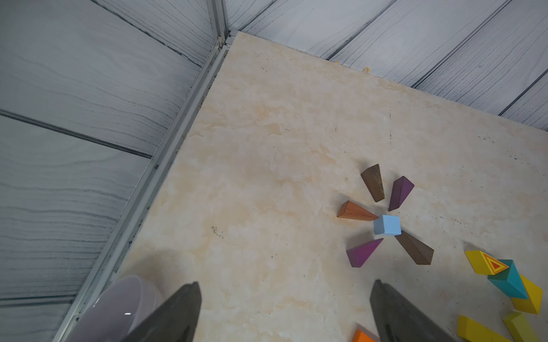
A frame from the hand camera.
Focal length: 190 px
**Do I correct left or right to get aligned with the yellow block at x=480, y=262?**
Right.

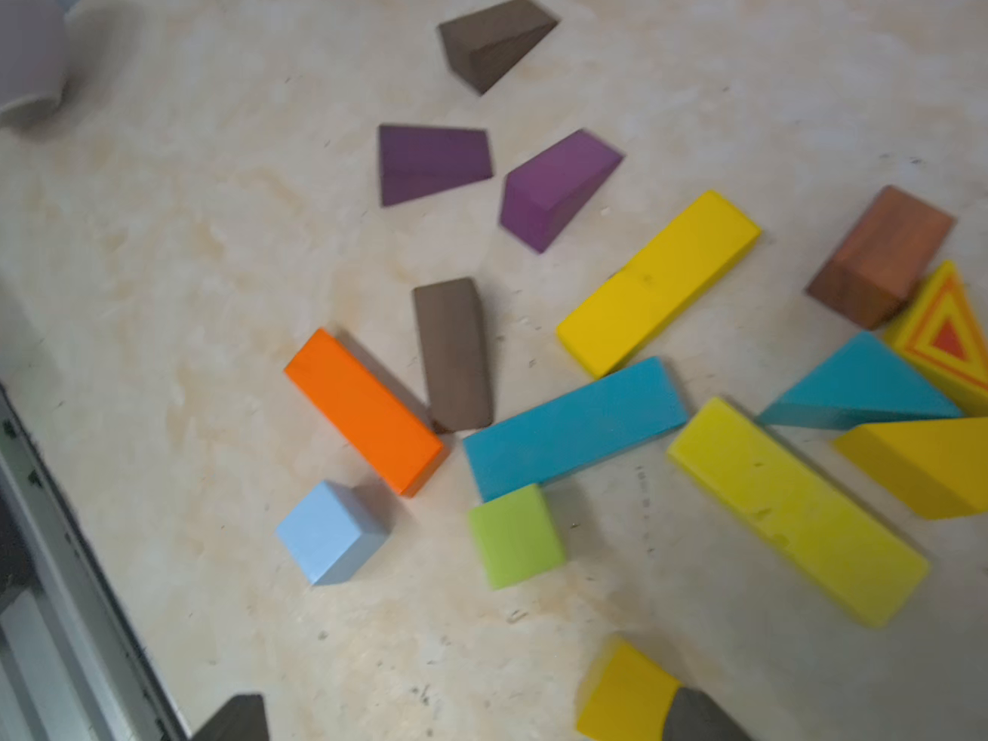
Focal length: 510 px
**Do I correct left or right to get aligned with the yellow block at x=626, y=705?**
Right.

